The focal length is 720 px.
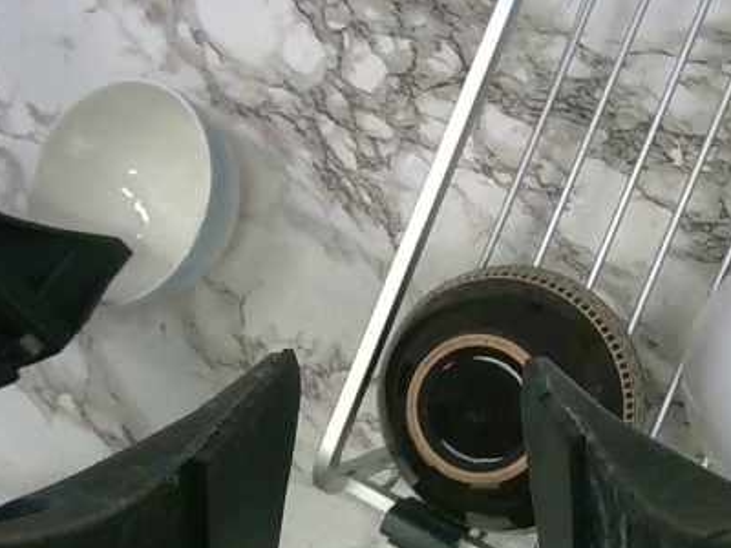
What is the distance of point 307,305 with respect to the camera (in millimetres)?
403

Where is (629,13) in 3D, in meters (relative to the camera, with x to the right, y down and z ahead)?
(0.131, -0.130, 0.345)

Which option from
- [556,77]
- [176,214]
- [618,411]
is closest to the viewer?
[618,411]

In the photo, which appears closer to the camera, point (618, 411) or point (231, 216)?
point (618, 411)

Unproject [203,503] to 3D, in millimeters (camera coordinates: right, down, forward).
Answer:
(-20, 29, 92)

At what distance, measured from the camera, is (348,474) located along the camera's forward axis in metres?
0.31

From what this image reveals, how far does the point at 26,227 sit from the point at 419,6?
8.95 inches

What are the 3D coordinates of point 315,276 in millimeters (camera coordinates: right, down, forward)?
(-27, 2, 403)

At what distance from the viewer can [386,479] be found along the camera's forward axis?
37.4 cm

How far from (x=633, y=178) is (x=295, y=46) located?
214 millimetres

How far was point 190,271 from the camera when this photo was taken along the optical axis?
0.40 m

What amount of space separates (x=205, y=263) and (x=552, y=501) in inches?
12.86

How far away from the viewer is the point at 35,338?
0.32 m

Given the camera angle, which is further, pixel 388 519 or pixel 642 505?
pixel 388 519

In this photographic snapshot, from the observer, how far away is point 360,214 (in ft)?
1.30

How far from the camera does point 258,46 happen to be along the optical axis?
1.417 ft

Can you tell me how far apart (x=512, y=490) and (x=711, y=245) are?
6.25 inches

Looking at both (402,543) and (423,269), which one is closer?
(402,543)

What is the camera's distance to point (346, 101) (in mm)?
405

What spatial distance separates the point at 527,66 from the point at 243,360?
0.23 metres

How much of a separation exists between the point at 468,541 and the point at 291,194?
0.714ft

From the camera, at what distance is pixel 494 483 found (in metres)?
0.25

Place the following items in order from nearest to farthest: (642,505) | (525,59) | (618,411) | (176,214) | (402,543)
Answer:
1. (642,505)
2. (618,411)
3. (402,543)
4. (525,59)
5. (176,214)
